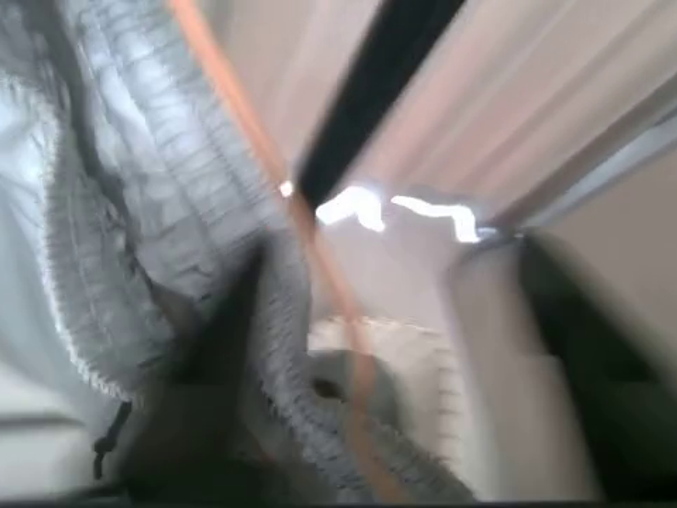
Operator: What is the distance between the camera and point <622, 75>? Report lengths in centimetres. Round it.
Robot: 107
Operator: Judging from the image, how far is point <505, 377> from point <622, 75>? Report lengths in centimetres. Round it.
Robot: 83
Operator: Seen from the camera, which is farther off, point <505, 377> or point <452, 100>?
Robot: point <505, 377>
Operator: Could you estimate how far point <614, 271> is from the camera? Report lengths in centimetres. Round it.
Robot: 104
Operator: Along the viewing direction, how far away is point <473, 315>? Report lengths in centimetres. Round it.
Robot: 140
